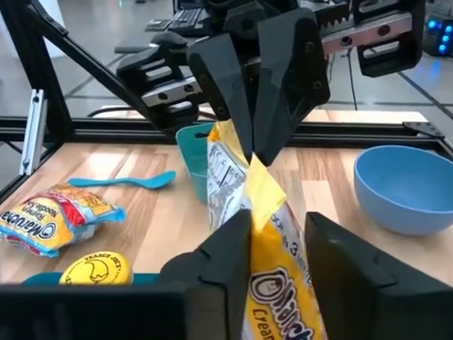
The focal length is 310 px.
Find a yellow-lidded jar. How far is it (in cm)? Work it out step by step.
Location: (103, 268)
Edges: (67, 268), (130, 267)
Apparent size = √((130 − 67)² + (268 − 267)²) = 63 px
True size ≈ 4.6 cm
Distance = focal length × true size ÷ apparent size = 310 × 4.6 ÷ 63 = 22.6 cm
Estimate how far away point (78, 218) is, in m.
0.360
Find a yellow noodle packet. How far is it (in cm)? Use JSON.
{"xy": [283, 317], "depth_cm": 10.3}
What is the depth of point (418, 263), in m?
0.373
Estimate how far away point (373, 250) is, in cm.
7.4
